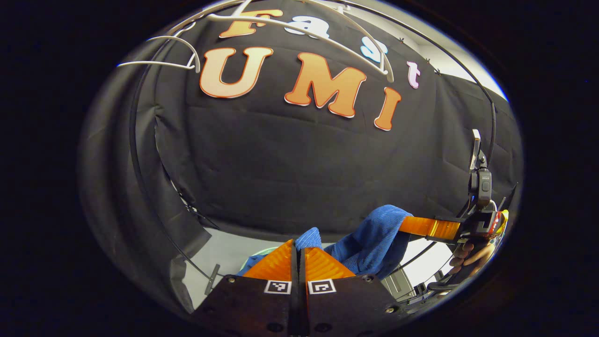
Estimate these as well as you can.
[INFO] point (400, 106) depth estimate: 23.1 inches
[INFO] greater camera distance (point (279, 230), point (179, 111)): point (279, 230)
[INFO] distance camera to point (260, 268): 3.3 inches
[INFO] point (254, 235) vs point (276, 264) farther: point (254, 235)
[INFO] point (305, 191) depth (from camera): 33.1 inches
